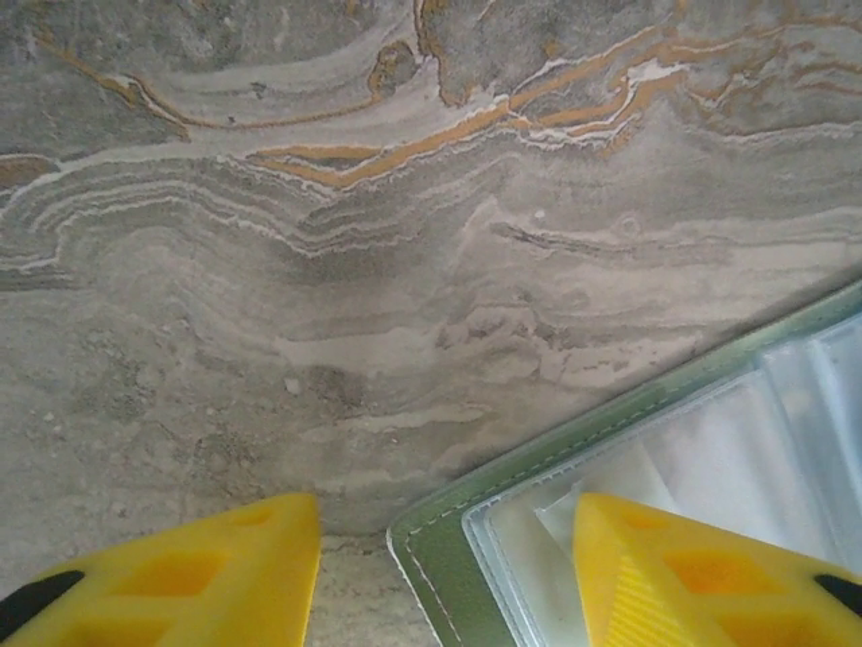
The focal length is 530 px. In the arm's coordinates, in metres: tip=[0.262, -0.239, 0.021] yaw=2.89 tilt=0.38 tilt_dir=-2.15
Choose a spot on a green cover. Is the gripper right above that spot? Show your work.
Green cover: pixel (433, 551)
Spot straight below the gripper: (440, 507)
Gap right in the picture ≈ -0.001 m
Gap up in the picture ≈ -0.008 m
Picture right, in the arm's axes = (cos(yaw), sin(yaw)) = (cos(2.89), sin(2.89)) = (-0.969, 0.249)
Picture up, in the arm's axes = (-sin(yaw), cos(yaw)) = (-0.249, -0.969)
Move = gap right × picture right + gap up × picture up = -0.001 × (-0.969, 0.249) + (-0.008) × (-0.249, -0.969) = (0.003, 0.008) m
Goal = tip + move = (0.262, -0.239) + (0.003, 0.008) = (0.265, -0.231) m
Distance to move = √(0.003² + 0.008²) = 0.009 m
Lined up (within 0.02 m)? 0.009 < 0.02, so yes
